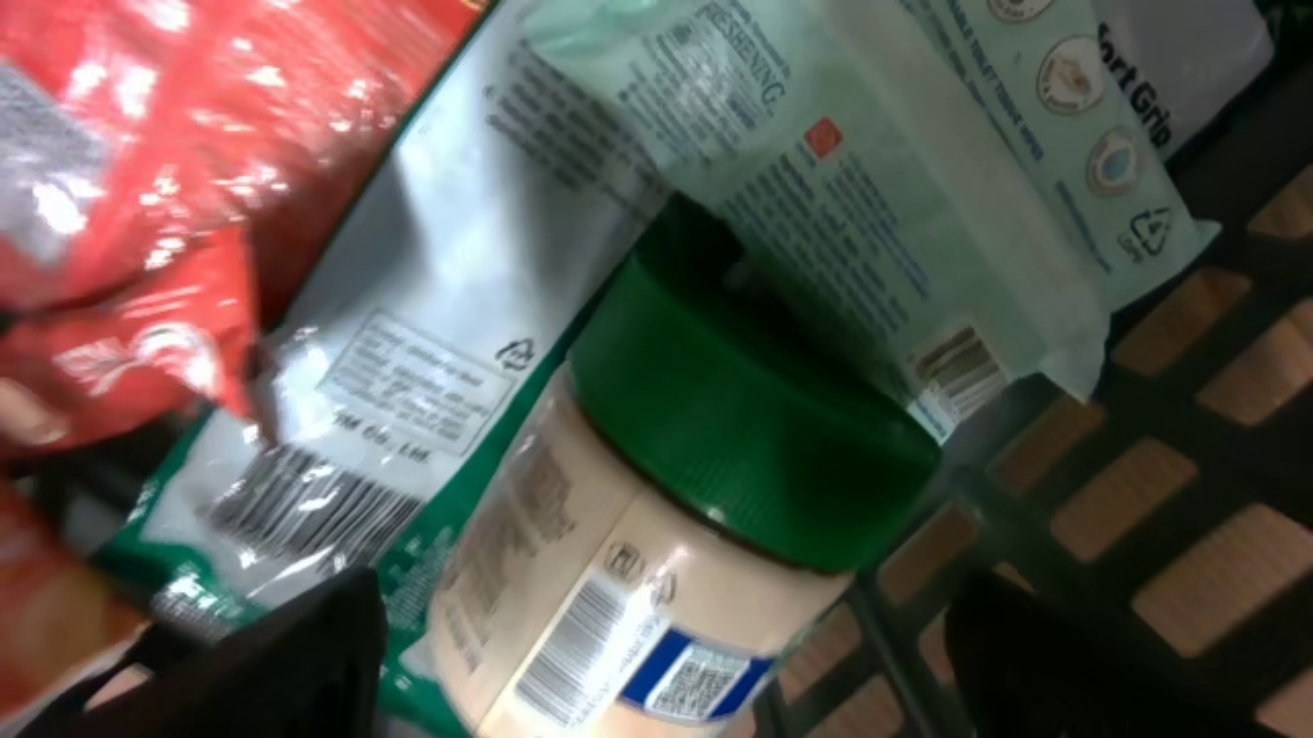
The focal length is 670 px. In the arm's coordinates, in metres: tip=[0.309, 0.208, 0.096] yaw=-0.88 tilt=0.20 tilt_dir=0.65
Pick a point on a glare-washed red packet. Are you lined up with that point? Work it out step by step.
Glare-washed red packet: at (111, 361)
Where the gripper would land: (654, 603)
Offset right in the image ≈ -0.096 m
Offset up in the image ≈ 0.028 m
Image right, in the arm's axes = (cos(yaw), sin(yaw)) = (cos(-0.88), sin(-0.88)) = (0.637, -0.771)
Image up, in the arm's axes = (-sin(yaw), cos(yaw)) = (0.771, 0.637)
Move = offset right * image right + offset up * image up = -0.096 * (0.637, -0.771) + 0.028 * (0.771, 0.637) = (-0.040, 0.092) m
Target = tip + move = (0.309, 0.208) + (-0.040, 0.092) = (0.269, 0.300) m
Length of the move = sqrt((-0.040)^2 + 0.092^2) = 0.100 m
Lined up (within 0.02 m)? 0.100 >= 0.02, so no
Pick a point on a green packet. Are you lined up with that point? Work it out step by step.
Green packet: at (905, 140)
Where the gripper would land: (654, 603)
Offset right in the image ≈ 0.041 m
Offset up in the image ≈ 0.066 m
Image right, in the arm's axes = (cos(yaw), sin(yaw)) = (cos(-0.88), sin(-0.88)) = (0.637, -0.771)
Image up, in the arm's axes = (-sin(yaw), cos(yaw)) = (0.771, 0.637)
Move = offset right * image right + offset up * image up = 0.041 * (0.637, -0.771) + 0.066 * (0.771, 0.637) = (0.077, 0.010) m
Target = tip + move = (0.309, 0.208) + (0.077, 0.010) = (0.386, 0.218) m
Length of the move = sqrt(0.077^2 + 0.010^2) = 0.078 m
Lined up (within 0.02 m)? 0.078 >= 0.02, so no
